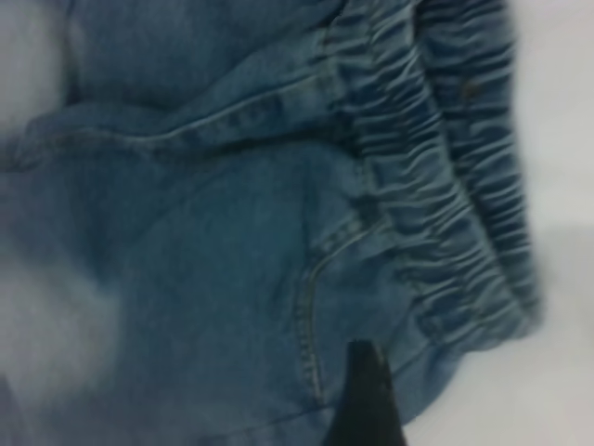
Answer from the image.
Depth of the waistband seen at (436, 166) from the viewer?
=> 24.0 centimetres
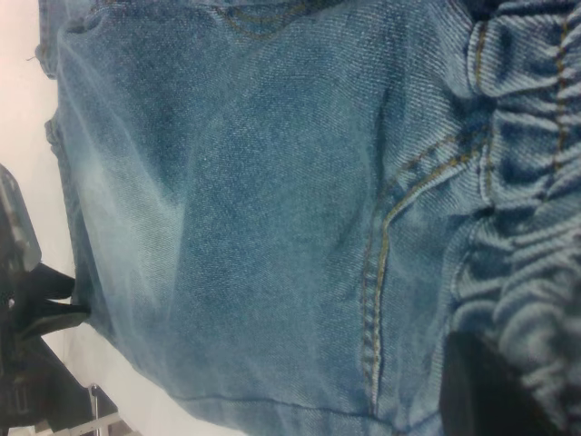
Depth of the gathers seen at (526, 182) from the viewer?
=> 13.2 centimetres
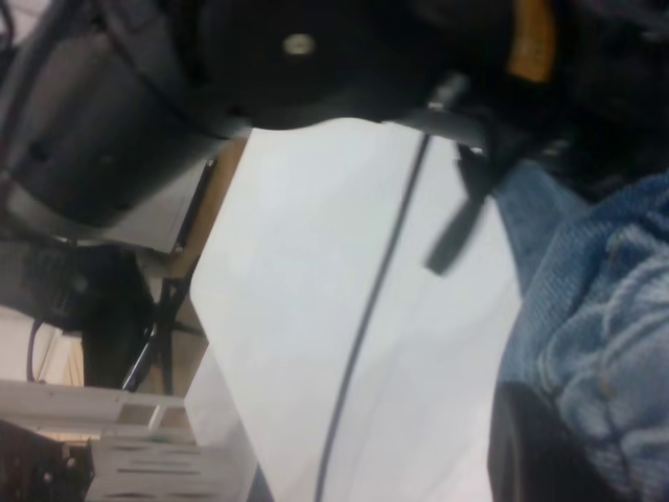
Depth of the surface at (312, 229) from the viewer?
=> 62.0 centimetres
